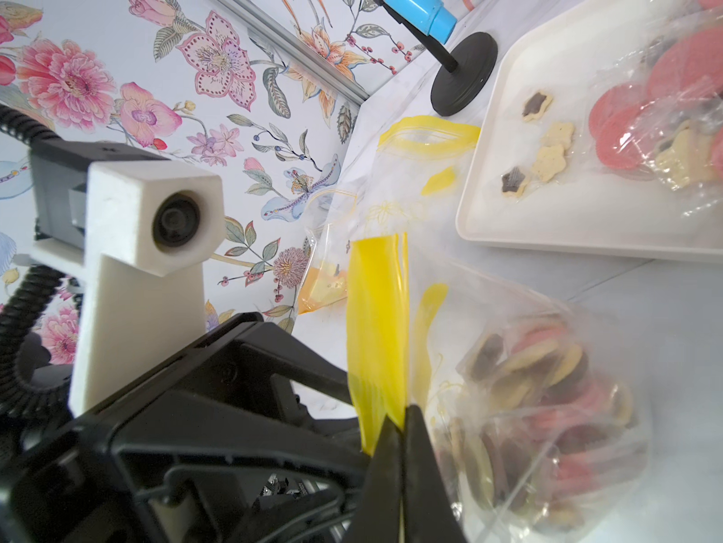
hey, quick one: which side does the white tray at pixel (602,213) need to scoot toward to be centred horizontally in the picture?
Left.

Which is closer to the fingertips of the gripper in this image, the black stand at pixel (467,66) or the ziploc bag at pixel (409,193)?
The ziploc bag.

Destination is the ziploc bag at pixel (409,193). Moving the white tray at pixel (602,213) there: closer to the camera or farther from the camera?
Farther.

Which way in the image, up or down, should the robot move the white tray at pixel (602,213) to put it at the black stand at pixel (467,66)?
Up.

